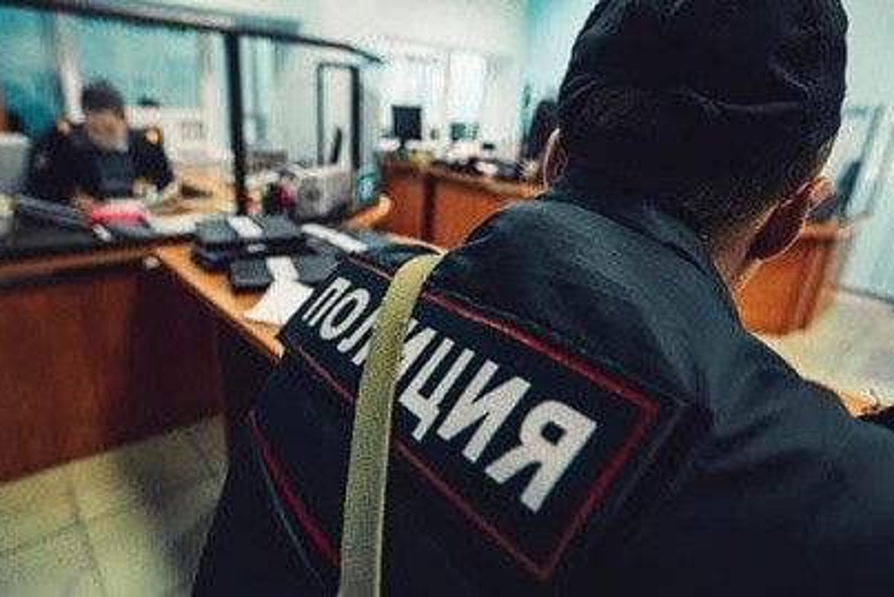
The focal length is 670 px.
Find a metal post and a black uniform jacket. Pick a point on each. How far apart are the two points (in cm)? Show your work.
Metal post: at (238, 123), depth ≈ 183.0 cm
Black uniform jacket: at (94, 165), depth ≈ 259.0 cm
Difference in the image plane ≈ 77.3 cm
Depth difference = 259.0 - 183.0 = 76.0 cm
Distance = √(difference in the image plane² + depth difference²) = √(77.3² + 76.0²) = 108.4 cm
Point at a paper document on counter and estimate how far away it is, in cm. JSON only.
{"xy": [278, 302], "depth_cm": 136.1}
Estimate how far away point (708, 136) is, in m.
0.665
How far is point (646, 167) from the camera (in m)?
0.689
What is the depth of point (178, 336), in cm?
198.7
